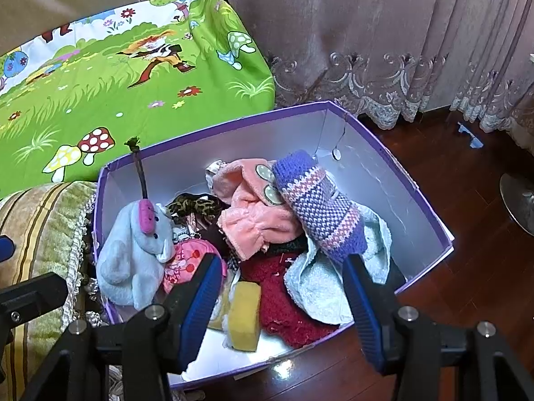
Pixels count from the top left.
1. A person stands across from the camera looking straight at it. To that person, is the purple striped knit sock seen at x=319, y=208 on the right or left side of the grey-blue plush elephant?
left
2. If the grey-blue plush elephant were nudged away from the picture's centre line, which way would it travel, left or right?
left
